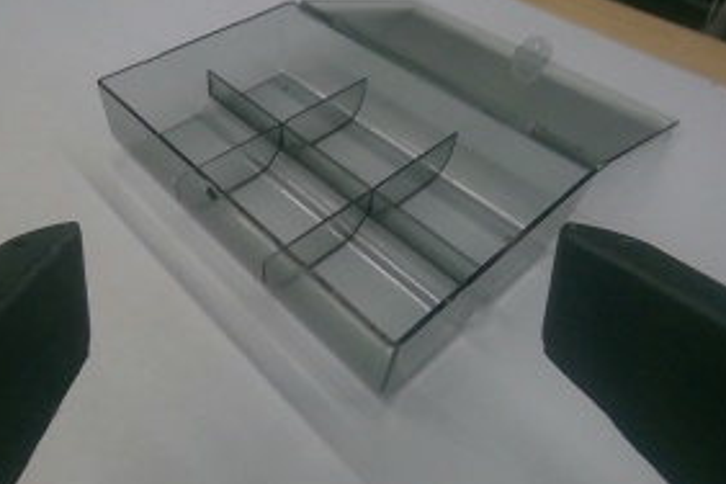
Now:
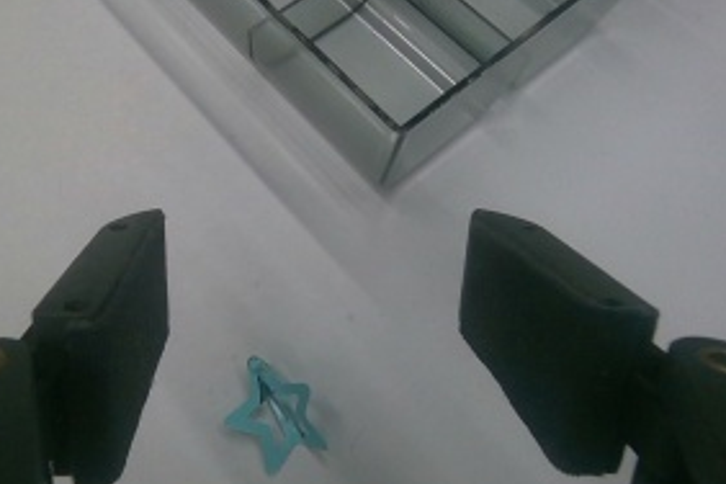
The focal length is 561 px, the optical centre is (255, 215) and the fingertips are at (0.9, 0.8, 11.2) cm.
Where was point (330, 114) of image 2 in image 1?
[333, 330]
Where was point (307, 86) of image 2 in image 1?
[311, 304]
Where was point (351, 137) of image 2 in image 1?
[352, 350]
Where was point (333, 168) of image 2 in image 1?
[338, 376]
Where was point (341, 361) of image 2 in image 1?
out of view
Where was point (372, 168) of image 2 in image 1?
[372, 376]
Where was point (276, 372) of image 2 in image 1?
out of view
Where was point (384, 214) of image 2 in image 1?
[387, 419]
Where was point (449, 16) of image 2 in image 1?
[425, 245]
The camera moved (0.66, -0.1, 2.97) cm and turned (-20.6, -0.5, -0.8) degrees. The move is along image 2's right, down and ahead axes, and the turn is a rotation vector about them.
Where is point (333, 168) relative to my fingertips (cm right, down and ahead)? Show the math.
In image 1: (338, 376)
Lens distortion: small
With the camera's turn undone = (338, 376) rotated by (20.6, 0.5, 0.8) degrees = (339, 171)
Shift in x = 339 − 333 = 6 px, too small to triangulate
Depth by eye ≈ 18.2 cm
Right of the camera = (x − centre x) × depth / focal length = (333 − 255) × 18.2 / 561 = 2.5 cm
Down from the camera = (y − centre y) × depth / focal length = (168 − 215) × 18.2 / 561 = -1.5 cm
From the fingertips = (right, down, depth) − fingertips = (2.5, -1.5, 18.2) − (0.9, 0.8, 11.2) = (1.6, -2.3, 7.0) cm
Between the fingers? no
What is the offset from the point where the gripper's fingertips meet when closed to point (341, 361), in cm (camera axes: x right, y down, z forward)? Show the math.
In image 1: out of view, so can't triangulate
Depth by eye ≈ 15.9 cm
Right of the camera = (x − centre x) × depth / focal length = (341 − 255) × 15.9 / 561 = 2.4 cm
Down from the camera = (y − centre y) × depth / focal length = (361 − 215) × 15.9 / 561 = 4.1 cm
From the fingertips = (right, down, depth) − fingertips = (2.4, 4.1, 15.9) − (0.9, 0.8, 11.2) = (1.5, 3.3, 4.7) cm
Between the fingers? no
